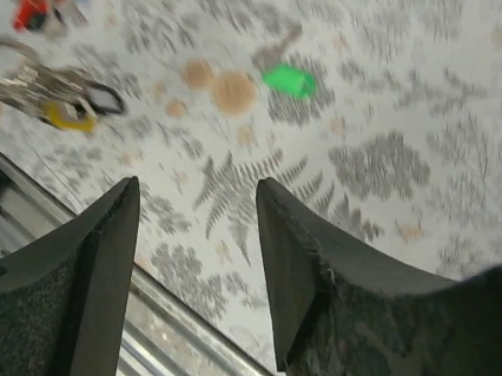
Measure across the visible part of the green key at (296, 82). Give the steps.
True span ≈ 4.4 cm
Opposite edges: (268, 71), (315, 90)
Apparent span = sqrt((315 - 268)^2 + (90 - 71)^2) = 51 px
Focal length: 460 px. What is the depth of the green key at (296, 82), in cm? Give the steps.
Distance = focal length * true span / apparent span = 460 * 4.4 / 51 = 39.7 cm
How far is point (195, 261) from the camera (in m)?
0.404
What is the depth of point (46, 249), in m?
0.088
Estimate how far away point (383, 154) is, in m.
0.362
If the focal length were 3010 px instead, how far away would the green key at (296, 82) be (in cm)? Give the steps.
Distance = focal length * true span / apparent span = 3010 * 4.4 / 51 = 259.7 cm
